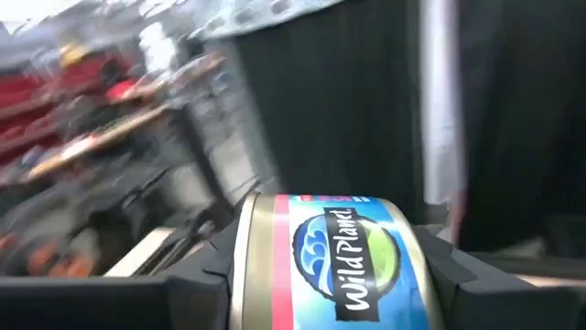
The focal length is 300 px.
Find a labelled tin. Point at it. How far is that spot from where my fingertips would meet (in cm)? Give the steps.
Where the fingertips would meet: at (323, 217), depth ≈ 10.9 cm
Labelled tin: at (330, 269), depth ≈ 6.7 cm
Ahead = object depth − fingertip depth = 6.7 − 10.9 = -4.2 cm
Right of the fingertips ≈ -0.2 cm
Down from the fingertips ≈ 0.5 cm
Distance = √(ahead² + right² + down²) = √((-4.2)² + (-0.2)² + 0.5²) = 4.2 cm
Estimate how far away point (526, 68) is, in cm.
102.9
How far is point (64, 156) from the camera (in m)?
2.553
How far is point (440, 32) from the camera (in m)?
0.993
